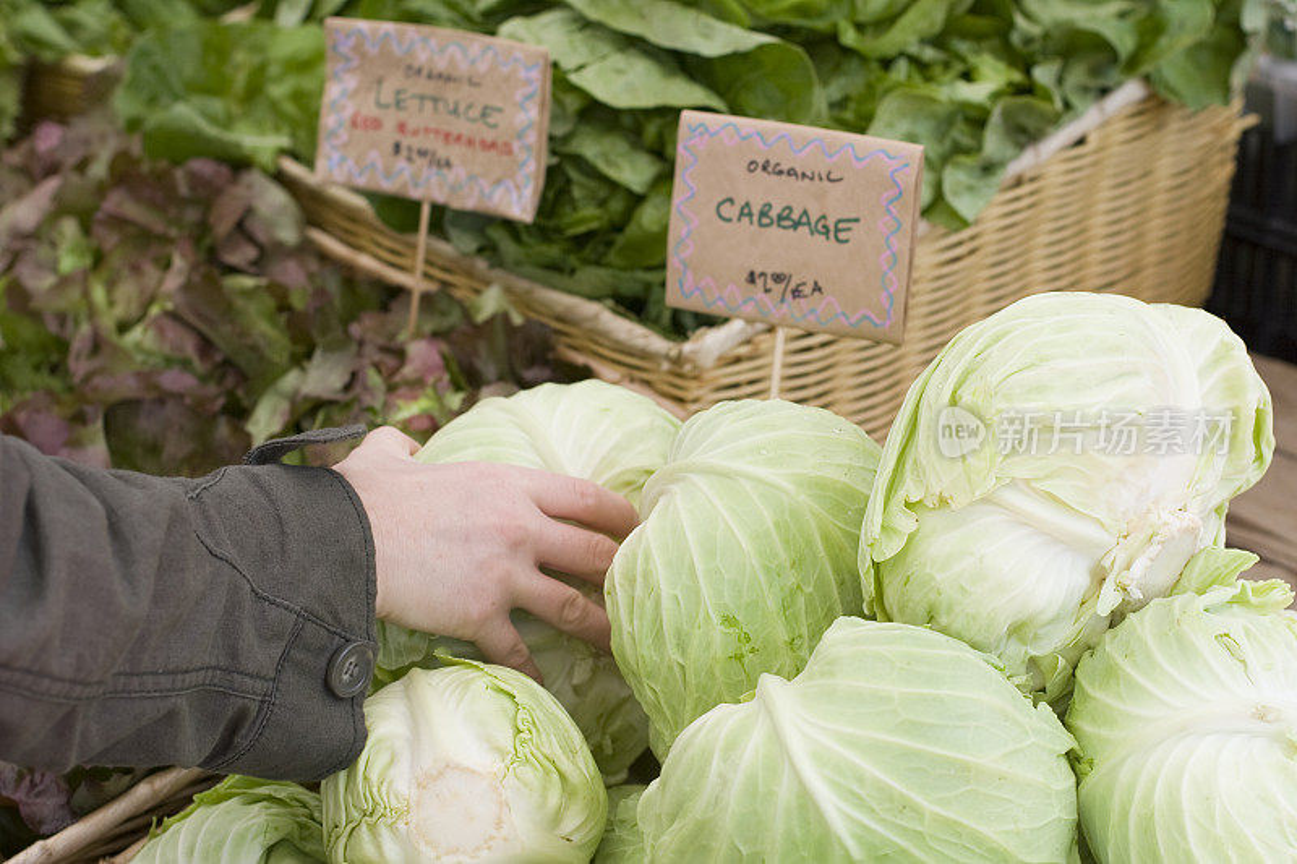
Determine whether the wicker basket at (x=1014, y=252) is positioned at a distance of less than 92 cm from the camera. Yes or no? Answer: No.
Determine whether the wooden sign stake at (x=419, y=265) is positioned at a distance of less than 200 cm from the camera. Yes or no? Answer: Yes.
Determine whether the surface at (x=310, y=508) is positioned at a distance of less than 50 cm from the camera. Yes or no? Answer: No.
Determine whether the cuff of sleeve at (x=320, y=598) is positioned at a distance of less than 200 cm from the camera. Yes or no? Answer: Yes.
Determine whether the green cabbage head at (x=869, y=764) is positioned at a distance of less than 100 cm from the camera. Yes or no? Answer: Yes.
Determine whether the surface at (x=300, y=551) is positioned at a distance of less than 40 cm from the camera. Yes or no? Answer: No.
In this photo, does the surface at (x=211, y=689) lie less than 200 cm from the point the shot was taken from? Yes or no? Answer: Yes.
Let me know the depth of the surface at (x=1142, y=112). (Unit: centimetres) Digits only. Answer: 130.8
